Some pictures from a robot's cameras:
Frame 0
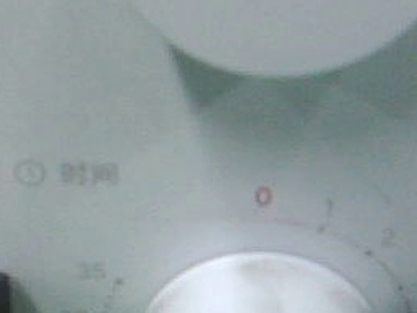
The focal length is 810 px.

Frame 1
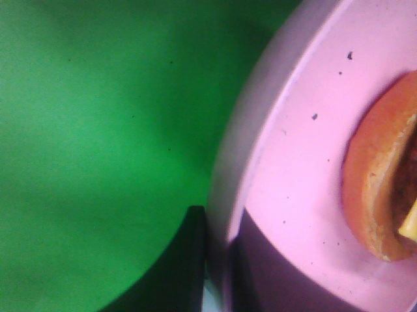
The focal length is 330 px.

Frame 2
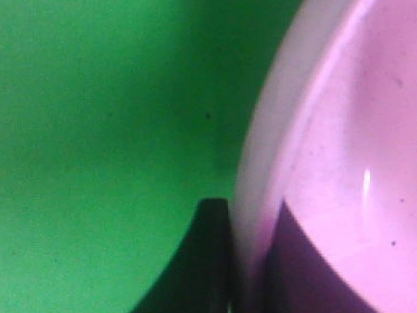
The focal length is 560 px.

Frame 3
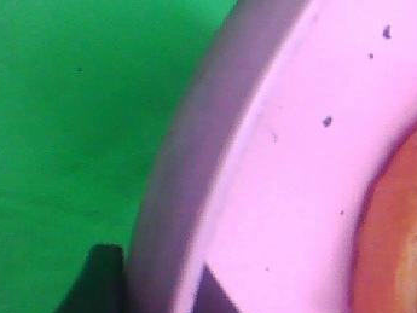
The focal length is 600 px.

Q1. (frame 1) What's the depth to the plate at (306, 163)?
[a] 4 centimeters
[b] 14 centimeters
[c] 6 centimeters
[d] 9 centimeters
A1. b

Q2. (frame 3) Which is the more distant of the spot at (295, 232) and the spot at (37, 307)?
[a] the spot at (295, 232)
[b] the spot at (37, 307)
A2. b

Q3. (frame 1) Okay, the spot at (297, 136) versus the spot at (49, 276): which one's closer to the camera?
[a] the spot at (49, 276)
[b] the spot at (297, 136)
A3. b

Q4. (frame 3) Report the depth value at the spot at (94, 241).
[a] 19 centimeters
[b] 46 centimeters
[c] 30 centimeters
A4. c

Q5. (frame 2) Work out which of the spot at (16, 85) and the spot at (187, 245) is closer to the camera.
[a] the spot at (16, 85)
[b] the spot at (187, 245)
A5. b

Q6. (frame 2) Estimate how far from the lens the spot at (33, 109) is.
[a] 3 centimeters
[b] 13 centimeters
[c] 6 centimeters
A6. b

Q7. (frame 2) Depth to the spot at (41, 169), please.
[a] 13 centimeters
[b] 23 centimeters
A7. a

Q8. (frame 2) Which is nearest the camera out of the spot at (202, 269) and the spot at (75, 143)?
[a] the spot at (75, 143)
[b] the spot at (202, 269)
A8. b

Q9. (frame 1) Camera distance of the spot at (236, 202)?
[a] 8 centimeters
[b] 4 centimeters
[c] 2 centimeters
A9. a

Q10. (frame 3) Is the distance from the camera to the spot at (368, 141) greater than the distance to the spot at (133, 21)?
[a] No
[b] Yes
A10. a

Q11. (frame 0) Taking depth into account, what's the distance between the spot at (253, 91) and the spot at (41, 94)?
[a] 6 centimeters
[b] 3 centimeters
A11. b

